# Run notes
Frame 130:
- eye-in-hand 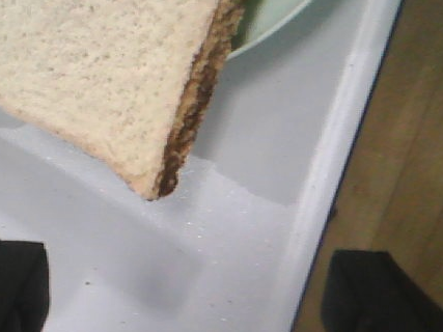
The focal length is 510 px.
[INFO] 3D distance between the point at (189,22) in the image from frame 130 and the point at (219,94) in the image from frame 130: 4.0 cm.
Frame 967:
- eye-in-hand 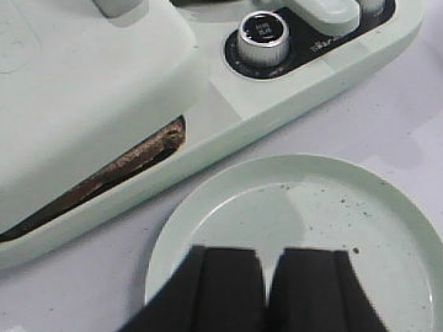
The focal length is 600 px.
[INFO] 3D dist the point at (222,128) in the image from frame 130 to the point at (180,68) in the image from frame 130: 4.2 cm.
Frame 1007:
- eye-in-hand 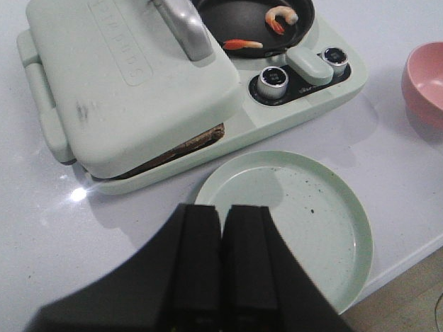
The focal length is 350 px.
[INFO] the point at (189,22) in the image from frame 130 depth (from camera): 17.6 cm.
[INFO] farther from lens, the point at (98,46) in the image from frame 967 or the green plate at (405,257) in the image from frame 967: The green plate at (405,257) in the image from frame 967.
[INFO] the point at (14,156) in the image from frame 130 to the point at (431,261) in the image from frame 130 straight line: 80.7 cm.
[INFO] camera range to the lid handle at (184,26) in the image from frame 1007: 30.0 cm.
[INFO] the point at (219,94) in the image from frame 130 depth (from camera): 21.0 cm.
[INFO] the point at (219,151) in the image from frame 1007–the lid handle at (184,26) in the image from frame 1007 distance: 13.3 cm.
